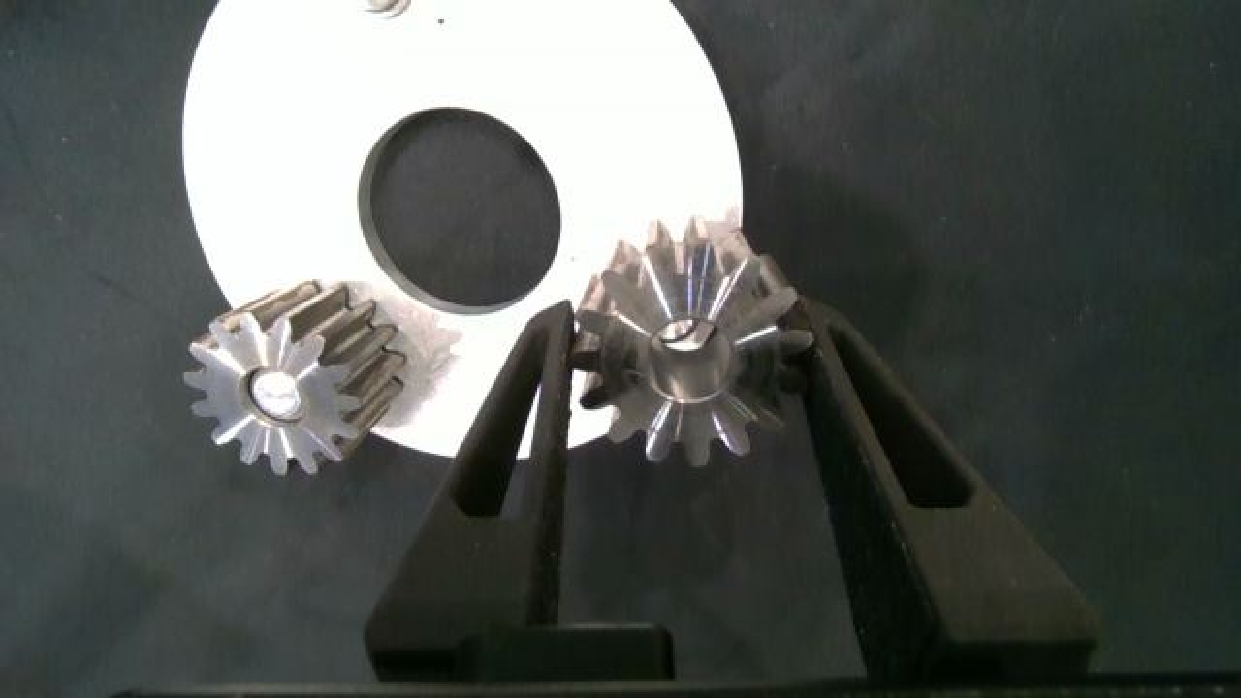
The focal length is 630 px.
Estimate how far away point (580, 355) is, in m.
0.114
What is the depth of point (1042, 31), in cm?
13.8
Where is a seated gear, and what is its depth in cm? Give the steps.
Position in the image: (291, 396)
Opposite edges: (262, 299), (333, 461)
Span in pixels = sqrt((333 - 262)**2 + (461 - 299)**2) = 177 px
True span ~ 4.1 cm
Distance = focal length * true span / span in pixels = 630 * 4.1 / 177 = 14.6 cm
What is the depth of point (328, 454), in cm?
15.0
